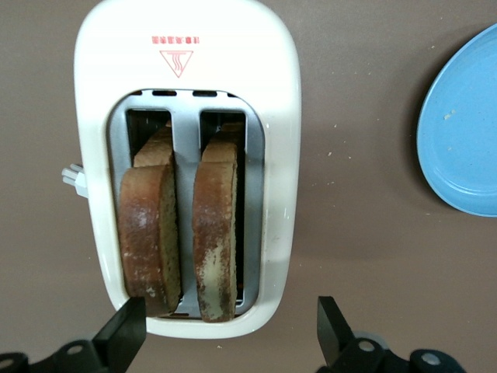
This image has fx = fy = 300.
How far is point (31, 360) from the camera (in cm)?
43.7
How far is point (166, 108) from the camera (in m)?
0.166
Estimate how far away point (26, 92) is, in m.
0.317
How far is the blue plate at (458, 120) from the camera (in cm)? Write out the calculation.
Real size ≈ 16.0 cm
Edges: (457, 53), (457, 207)
Apparent size = 207 - 53 = 154 px
Depth = focal length × real size / apparent size = 300 × 16.0 / 154 = 31.2 cm
